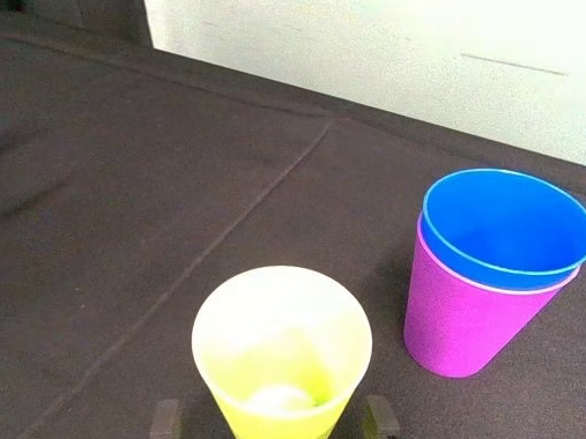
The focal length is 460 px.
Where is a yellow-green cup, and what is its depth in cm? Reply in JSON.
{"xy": [282, 334], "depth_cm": 20.3}
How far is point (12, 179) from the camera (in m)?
0.380
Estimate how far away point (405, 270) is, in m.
0.287
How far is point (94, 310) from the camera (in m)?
0.281
